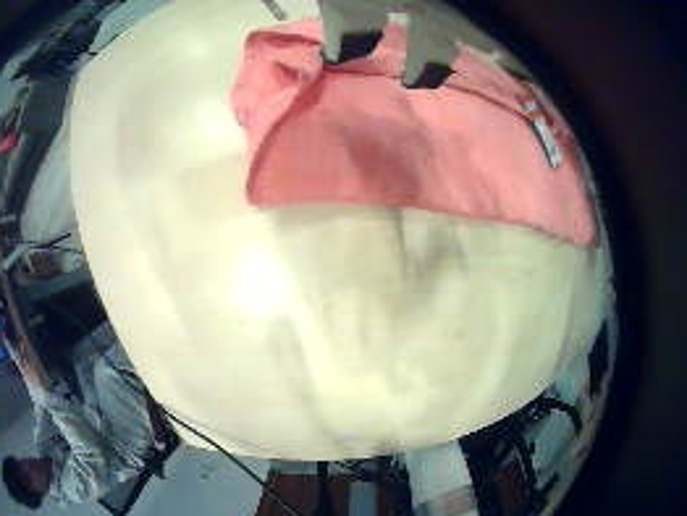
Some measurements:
### How far is the surface at [174, 443] located from the surface at [119, 278]?
[A] 58 centimeters [B] 14 centimeters [C] 117 centimeters [D] 29 centimeters
C

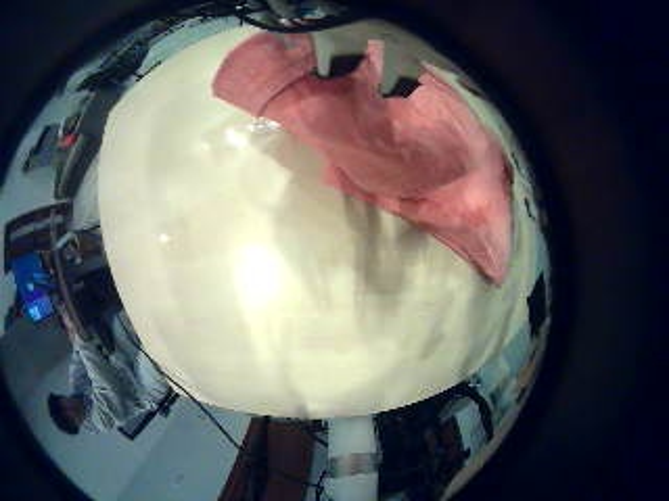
### How far is the surface at [327, 224] located from the surface at [295, 399]?
[A] 41 centimeters [B] 26 centimeters
B

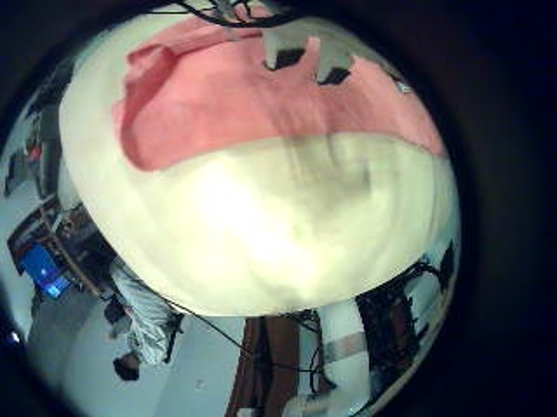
### How far is the surface at [324, 221] located from the surface at [274, 160]?
[A] 12 centimeters [B] 29 centimeters [C] 8 centimeters [D] 19 centimeters
C

